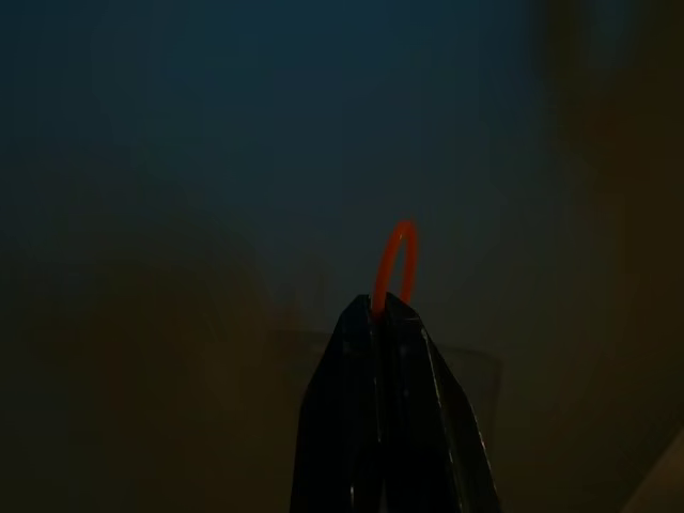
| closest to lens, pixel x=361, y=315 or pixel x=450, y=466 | Pixel x=450, y=466 |
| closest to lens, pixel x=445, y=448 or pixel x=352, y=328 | Pixel x=445, y=448 |
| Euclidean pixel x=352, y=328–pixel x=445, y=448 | 2.9 centimetres |
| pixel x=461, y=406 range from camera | 7.0 centimetres |
